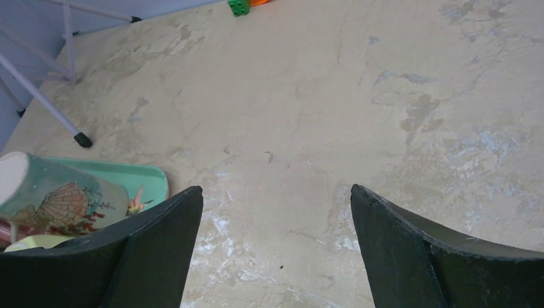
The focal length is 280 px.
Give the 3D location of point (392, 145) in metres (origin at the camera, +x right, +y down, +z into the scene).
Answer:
(0.139, -0.014, 0.334)

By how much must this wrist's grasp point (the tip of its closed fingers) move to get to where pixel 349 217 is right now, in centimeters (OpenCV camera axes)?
(8.4, 4.1, 16.6)

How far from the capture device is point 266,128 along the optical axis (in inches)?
15.89

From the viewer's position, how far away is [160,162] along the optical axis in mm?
440

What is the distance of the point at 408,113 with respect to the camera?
345 mm

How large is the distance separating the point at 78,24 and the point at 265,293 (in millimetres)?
822

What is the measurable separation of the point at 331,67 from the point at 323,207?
21.3cm

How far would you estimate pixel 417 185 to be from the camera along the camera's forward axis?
12.05 inches

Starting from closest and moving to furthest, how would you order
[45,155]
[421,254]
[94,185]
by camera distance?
1. [421,254]
2. [94,185]
3. [45,155]

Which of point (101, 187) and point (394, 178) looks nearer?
point (394, 178)

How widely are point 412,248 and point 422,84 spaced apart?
0.334 m

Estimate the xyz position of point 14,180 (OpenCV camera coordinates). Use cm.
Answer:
(-28.6, 2.5, 30.0)

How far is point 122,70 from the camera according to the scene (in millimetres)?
586

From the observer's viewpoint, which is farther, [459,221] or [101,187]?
[101,187]

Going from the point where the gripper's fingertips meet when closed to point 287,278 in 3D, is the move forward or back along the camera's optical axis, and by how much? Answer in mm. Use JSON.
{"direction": "forward", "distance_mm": 159}

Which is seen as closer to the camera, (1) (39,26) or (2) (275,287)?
(2) (275,287)

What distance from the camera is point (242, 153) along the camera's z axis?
398 millimetres

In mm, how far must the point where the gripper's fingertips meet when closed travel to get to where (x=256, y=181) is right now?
224

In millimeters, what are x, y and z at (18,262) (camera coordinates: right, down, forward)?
(-41, 17, 43)

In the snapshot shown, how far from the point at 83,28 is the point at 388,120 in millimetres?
807

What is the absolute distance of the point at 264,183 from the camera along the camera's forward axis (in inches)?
14.41

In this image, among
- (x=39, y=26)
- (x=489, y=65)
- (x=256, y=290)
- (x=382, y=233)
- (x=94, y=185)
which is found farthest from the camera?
(x=39, y=26)

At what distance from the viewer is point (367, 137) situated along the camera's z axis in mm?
349

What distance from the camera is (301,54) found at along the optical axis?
44.5 cm

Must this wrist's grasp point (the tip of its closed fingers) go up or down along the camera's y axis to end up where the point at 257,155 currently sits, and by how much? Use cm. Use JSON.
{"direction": "up", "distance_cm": 2.9}

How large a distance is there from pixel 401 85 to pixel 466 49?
0.094 metres

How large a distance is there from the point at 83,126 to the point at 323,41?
1.591ft
